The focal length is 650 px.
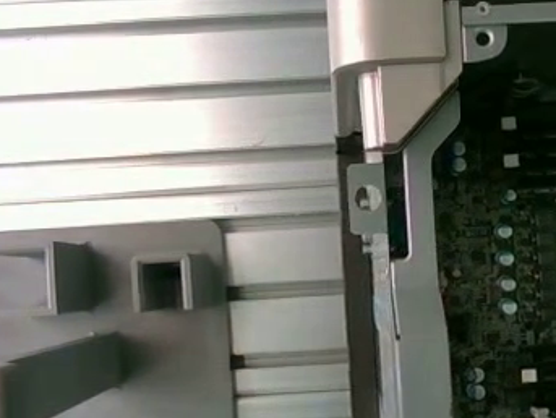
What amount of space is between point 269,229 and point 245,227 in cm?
1.4

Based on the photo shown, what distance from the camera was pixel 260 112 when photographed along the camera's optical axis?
1.261 ft

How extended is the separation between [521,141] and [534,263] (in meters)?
0.068

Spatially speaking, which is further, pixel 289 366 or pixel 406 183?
pixel 289 366

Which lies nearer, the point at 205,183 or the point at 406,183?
the point at 406,183

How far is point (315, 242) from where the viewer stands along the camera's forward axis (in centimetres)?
37.5

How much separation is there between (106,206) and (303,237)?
0.117 metres

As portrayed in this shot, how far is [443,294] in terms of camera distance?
34.3 cm

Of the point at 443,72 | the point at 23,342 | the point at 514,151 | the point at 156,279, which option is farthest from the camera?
the point at 23,342

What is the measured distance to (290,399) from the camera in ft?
1.206

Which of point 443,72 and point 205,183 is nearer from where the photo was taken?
point 443,72

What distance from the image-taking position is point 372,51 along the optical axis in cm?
20.9

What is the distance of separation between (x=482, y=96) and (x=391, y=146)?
0.143m

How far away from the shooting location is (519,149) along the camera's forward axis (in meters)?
0.343

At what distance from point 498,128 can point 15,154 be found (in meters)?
0.278

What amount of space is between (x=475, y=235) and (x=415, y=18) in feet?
0.555

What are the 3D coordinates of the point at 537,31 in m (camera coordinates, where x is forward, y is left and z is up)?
(0.213, -0.088, 0.061)

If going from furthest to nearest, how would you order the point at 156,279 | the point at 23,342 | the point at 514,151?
the point at 23,342 > the point at 156,279 > the point at 514,151

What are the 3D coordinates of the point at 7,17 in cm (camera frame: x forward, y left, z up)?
(40.7, 15.8, 11.3)

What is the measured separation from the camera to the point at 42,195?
1.295ft

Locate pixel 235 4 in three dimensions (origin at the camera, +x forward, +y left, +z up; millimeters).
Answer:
(392, 24, 120)

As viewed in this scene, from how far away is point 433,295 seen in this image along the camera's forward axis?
0.685 feet

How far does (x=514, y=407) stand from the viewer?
1.095 feet
